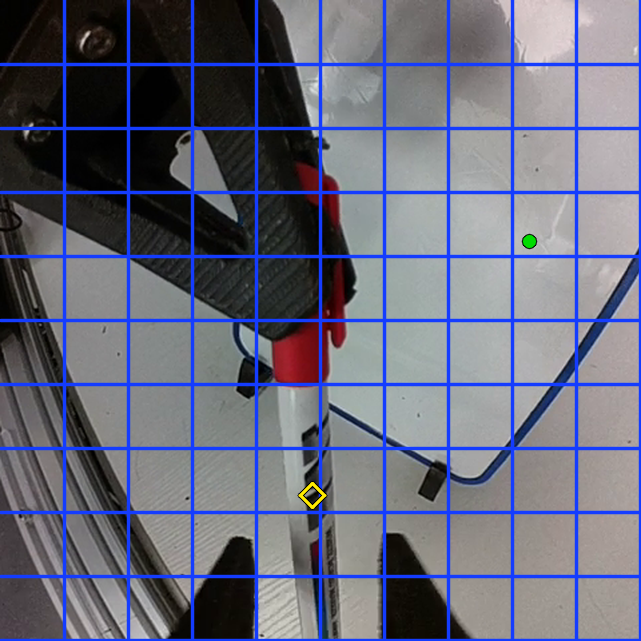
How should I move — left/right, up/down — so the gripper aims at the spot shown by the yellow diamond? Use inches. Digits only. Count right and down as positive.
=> (-0.1, -0.4)
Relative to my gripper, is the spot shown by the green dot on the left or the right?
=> right
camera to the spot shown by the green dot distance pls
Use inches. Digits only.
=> 7.5
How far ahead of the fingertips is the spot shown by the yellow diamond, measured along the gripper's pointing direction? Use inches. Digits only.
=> 0.3
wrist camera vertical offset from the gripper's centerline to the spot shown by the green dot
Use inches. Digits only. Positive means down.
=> -1.4
